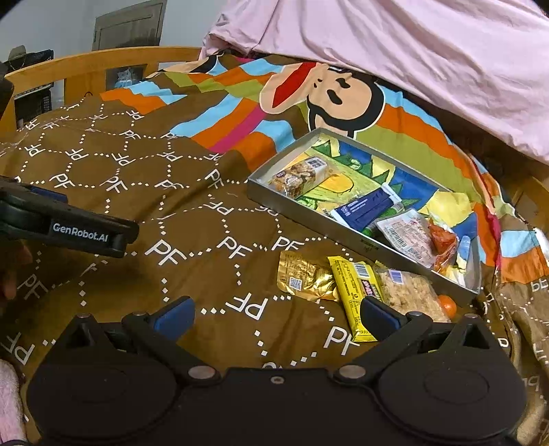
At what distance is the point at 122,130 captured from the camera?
1.151ft

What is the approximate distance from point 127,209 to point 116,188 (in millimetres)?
38

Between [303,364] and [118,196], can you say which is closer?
[303,364]

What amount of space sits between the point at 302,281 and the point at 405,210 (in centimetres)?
24.2

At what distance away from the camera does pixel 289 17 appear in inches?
25.34

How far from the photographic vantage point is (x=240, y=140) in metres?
0.41

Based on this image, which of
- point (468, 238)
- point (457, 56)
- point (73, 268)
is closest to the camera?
point (73, 268)

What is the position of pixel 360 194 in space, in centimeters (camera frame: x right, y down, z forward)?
(13.7, -7.2, 40.8)

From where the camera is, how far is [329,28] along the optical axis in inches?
23.36

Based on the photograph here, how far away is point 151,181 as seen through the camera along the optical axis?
11.97 inches

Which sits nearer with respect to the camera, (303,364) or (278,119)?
(303,364)

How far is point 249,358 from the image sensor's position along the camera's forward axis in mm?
186

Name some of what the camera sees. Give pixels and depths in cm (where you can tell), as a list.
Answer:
- gold foil packet [303, 276]: 27.1 cm
- orange-red packet [444, 245]: 29.0 cm
- dark blue packet [363, 207]: 34.7 cm
- shallow metal tray [308, 206]
- pink sheet [411, 62]: 49.8 cm
- granola-type bar [299, 175]: 36.7 cm

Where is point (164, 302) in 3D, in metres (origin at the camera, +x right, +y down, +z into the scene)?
(-0.097, 0.056, 0.200)

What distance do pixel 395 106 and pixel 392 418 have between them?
65.7 centimetres

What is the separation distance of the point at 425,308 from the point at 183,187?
32.5cm

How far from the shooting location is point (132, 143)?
34.5cm

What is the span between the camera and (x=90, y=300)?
6.39 inches
